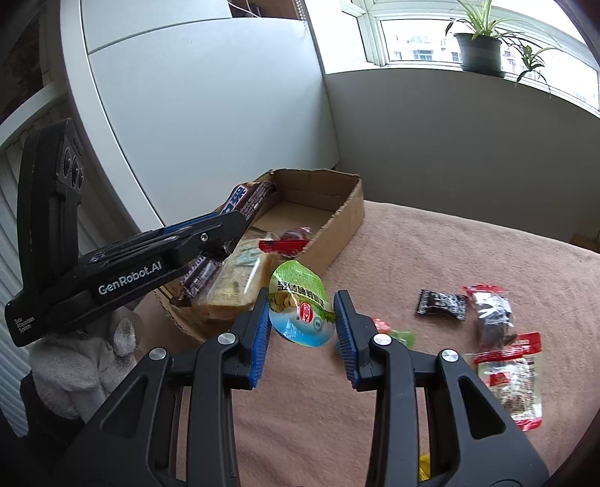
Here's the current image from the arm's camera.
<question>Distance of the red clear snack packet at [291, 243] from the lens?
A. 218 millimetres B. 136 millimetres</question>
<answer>A</answer>
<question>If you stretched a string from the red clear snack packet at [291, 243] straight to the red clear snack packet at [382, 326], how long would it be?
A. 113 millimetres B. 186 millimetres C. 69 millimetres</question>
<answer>A</answer>
